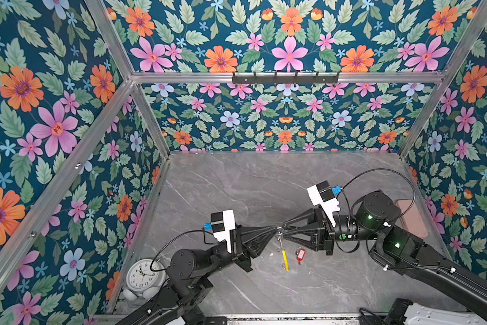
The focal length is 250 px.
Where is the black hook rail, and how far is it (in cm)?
(275, 79), 93.4 cm
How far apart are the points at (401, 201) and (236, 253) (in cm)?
81.3
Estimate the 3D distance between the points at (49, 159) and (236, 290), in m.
0.652
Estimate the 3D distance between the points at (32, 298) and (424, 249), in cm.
89.1
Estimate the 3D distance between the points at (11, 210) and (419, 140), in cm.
140.9
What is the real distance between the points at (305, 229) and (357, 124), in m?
0.788
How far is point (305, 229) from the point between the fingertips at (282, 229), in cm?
5.5
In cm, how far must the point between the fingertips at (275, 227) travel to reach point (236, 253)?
10.1
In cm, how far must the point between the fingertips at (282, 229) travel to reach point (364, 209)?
17.6
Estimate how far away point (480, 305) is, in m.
0.431
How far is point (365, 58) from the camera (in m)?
0.908
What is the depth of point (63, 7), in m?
0.673
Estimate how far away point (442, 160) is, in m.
0.997
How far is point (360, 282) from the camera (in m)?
0.851
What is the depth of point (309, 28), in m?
0.827
